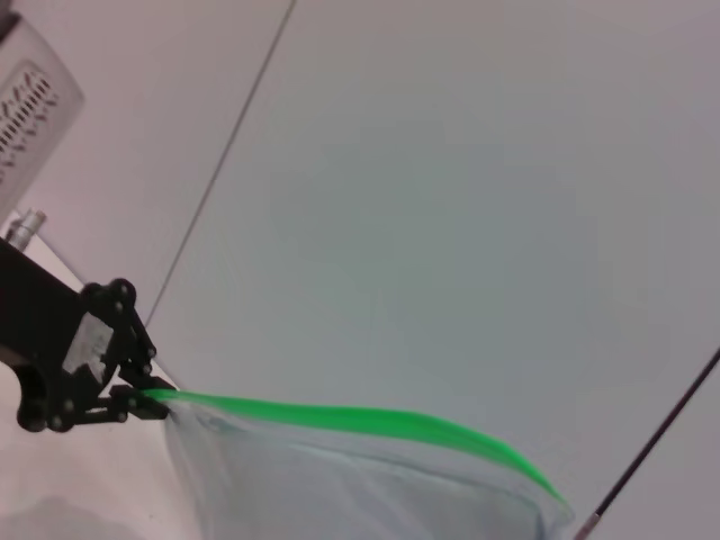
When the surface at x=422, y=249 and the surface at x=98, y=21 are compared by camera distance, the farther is the surface at x=98, y=21.
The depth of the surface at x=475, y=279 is 0.462 meters.
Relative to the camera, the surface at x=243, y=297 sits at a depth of 0.578 meters.
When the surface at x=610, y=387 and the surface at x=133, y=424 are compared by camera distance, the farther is the surface at x=133, y=424.
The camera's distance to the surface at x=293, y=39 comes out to 0.548 meters.
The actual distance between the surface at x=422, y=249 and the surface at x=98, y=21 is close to 0.425 meters.
